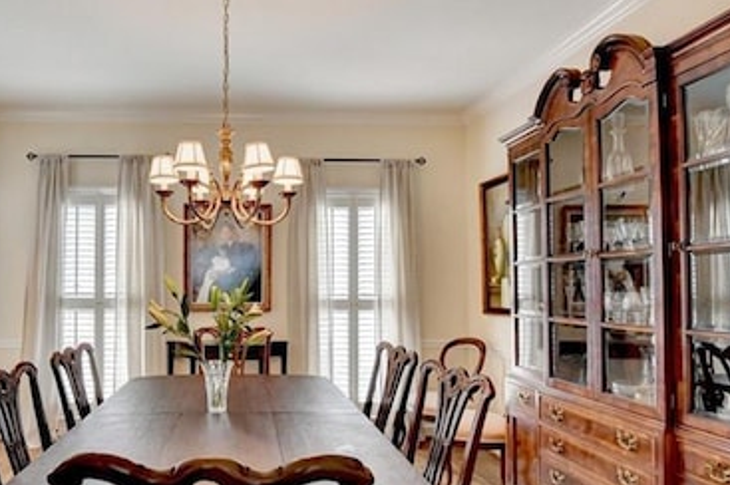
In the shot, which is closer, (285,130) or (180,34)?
(180,34)

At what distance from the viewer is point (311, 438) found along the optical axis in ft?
6.96

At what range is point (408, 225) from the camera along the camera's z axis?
17.2ft

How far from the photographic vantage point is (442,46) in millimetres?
3997

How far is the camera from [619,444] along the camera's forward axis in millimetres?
2607

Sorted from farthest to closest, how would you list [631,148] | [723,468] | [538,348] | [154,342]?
[154,342]
[538,348]
[631,148]
[723,468]

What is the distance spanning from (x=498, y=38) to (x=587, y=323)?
1885 mm

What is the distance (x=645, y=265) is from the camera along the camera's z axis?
103 inches

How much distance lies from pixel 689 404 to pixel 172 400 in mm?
2052

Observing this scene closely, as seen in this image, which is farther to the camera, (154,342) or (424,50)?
(154,342)

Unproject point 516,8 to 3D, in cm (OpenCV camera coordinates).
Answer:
(76, -122, 352)

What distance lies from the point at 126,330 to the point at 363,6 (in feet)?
9.91

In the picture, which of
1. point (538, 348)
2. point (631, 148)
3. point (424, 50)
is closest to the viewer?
point (631, 148)

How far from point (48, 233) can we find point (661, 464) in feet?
14.3

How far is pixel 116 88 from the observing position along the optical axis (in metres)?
4.40

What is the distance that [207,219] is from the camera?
3.00m

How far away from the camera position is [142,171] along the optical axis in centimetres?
485

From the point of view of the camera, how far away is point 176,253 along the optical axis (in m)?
4.96

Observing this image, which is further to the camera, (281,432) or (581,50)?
(581,50)

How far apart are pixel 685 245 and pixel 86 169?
4.25m

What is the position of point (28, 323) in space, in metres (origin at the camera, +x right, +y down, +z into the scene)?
(-2.70, 0.64, 4.58)

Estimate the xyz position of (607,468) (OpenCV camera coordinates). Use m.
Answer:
(0.97, 0.93, 2.68)

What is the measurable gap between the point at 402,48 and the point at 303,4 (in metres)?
0.89
